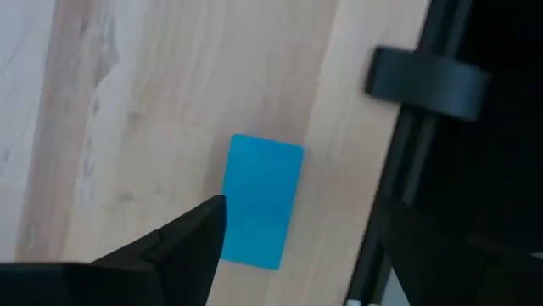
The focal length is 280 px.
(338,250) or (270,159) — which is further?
(338,250)

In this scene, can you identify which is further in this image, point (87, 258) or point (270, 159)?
point (87, 258)

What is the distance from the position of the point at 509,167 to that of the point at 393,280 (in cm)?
8.1

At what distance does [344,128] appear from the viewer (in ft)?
0.453

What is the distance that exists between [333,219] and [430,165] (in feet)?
0.182

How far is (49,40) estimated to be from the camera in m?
0.136

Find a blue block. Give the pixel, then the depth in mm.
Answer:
(263, 201), 125 mm

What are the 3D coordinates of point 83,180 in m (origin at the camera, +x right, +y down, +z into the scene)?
(-0.101, 0.013, 0.144)

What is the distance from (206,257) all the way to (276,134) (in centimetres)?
7.3

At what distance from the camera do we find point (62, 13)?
13.5 centimetres

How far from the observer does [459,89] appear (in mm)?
127

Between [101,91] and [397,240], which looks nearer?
[397,240]

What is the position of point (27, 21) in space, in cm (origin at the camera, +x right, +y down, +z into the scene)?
(-12.2, -6.7, 13.5)

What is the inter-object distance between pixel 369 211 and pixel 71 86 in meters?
0.165

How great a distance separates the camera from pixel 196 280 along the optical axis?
0.254 ft

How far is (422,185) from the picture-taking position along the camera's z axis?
0.453ft

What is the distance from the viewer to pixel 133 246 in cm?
6.6

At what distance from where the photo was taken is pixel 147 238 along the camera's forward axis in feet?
0.229
